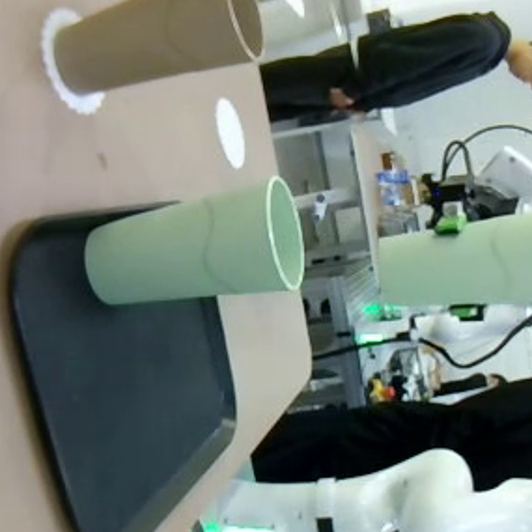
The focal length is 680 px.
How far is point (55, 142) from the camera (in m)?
0.491
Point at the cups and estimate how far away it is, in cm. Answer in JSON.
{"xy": [196, 247], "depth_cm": 48.1}
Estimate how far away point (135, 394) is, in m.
0.577
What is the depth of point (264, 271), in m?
0.479
